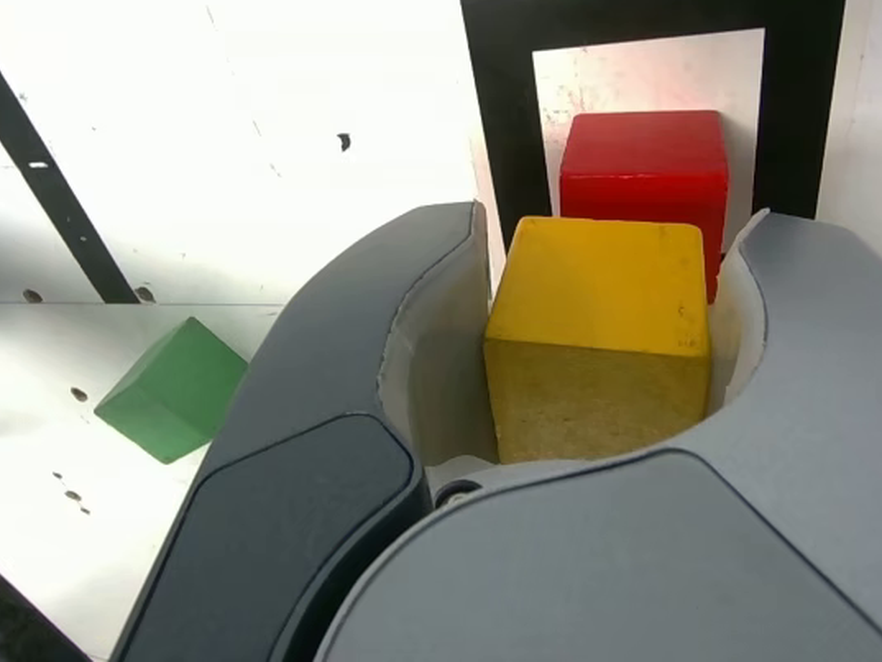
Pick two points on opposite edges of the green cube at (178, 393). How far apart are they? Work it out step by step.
Physical span ≈ 5.4 cm
Endpoints: (136, 443), (223, 342)
Apparent span = √((223 − 136)² + (443 − 342)²) = 133 px
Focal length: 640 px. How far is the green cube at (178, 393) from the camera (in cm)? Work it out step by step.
Distance from the camera = focal length × physical span ÷ apparent span = 640 × 5.4 ÷ 133 = 26.0 cm
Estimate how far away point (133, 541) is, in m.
0.429
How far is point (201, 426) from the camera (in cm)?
26.1
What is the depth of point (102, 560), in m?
0.458
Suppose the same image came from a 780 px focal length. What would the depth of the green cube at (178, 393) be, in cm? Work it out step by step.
Distance from the camera = focal length × physical span ÷ apparent span = 780 × 5.4 ÷ 133 = 31.7 cm
